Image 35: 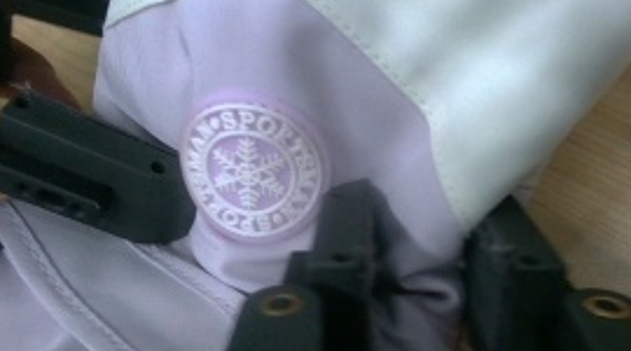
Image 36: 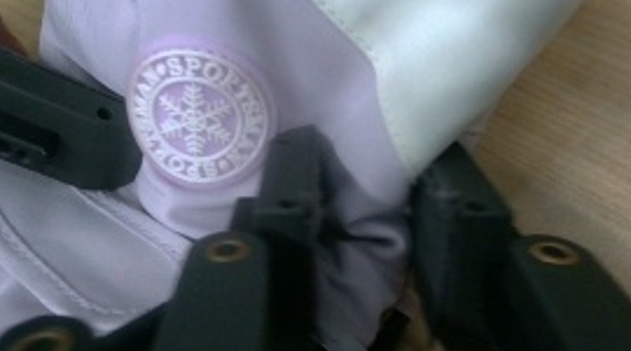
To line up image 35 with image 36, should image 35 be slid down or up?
up
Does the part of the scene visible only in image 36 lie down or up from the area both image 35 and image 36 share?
down
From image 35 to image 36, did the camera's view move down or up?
down
